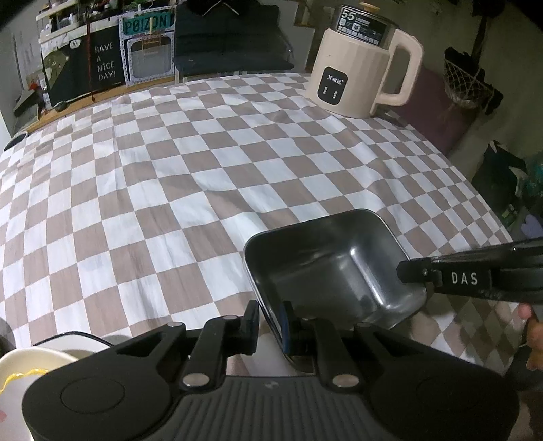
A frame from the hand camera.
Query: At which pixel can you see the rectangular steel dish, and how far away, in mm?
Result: (325, 265), 209 millimetres
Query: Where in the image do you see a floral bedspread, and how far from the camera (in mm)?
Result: not found
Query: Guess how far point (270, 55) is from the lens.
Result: 1527 millimetres
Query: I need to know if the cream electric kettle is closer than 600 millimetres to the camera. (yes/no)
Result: yes
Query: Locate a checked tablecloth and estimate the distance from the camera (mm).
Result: (169, 189), 261 millimetres
